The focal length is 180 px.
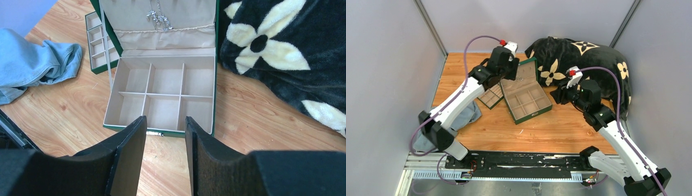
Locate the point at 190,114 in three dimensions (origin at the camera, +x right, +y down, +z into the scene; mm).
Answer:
(39, 36, 399)

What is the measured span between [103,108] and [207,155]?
0.432m

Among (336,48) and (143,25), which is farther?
(143,25)

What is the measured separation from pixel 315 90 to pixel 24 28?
0.871 m

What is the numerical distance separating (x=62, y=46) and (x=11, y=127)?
270mm

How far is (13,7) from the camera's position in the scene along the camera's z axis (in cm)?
58.8

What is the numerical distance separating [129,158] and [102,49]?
19.70 inches

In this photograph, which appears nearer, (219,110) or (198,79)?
(219,110)

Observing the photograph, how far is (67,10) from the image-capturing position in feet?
2.048

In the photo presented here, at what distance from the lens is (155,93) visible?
0.402 metres

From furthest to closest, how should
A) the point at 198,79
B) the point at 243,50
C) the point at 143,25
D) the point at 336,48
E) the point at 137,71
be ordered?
the point at 137,71 > the point at 198,79 > the point at 143,25 > the point at 243,50 > the point at 336,48

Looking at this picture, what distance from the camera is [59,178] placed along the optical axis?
0.133ft

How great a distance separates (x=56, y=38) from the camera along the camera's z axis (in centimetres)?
58.5

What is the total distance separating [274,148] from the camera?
0.347 m

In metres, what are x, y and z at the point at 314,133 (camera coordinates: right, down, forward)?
(0.271, 0.067, 0.341)

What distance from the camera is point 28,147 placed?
46.4cm

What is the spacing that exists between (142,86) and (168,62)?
0.291ft

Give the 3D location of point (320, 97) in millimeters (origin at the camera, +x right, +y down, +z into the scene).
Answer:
(233, 0, 280)

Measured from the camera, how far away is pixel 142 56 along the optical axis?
1.359ft

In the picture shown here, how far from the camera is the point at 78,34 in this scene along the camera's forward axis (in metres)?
0.570

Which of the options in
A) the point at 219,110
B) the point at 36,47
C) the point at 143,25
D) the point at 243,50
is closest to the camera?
the point at 243,50

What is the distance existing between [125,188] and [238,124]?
0.334 meters

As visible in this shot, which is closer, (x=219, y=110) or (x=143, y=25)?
(x=143, y=25)
